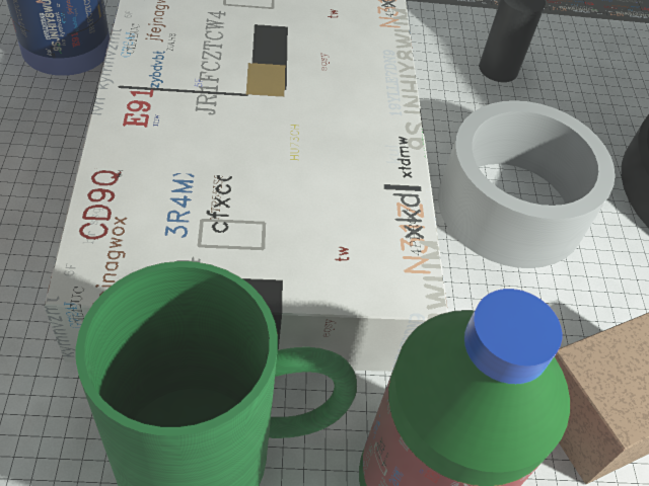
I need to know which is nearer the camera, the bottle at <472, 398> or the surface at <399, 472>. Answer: The bottle at <472, 398>.
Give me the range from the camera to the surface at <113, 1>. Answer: 56.5 centimeters.
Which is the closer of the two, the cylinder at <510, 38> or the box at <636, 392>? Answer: The box.
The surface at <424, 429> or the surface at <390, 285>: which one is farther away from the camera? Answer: The surface at <390, 285>.
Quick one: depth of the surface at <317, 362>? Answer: 29.2 centimeters.
